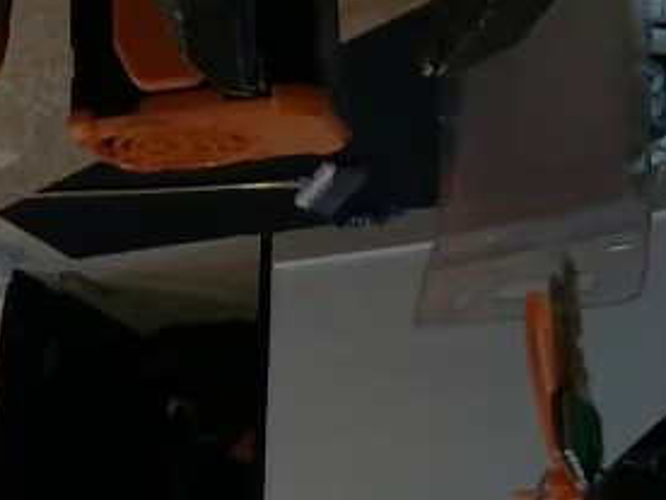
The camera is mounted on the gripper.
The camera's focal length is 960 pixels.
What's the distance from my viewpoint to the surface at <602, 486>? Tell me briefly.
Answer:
The range from the camera to the surface at <602, 486> is 7.9 inches.
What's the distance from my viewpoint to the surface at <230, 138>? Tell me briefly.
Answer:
The range from the camera to the surface at <230, 138> is 11.5 inches.
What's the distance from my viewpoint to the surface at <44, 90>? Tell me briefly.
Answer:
The range from the camera to the surface at <44, 90> is 17.5 inches.
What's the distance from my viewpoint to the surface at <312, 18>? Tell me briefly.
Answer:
The range from the camera to the surface at <312, 18> is 10.9 inches.
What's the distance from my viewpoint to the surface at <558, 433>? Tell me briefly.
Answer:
The range from the camera to the surface at <558, 433> is 8.3 inches.
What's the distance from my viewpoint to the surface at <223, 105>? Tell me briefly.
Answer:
The range from the camera to the surface at <223, 105> is 10.4 inches.
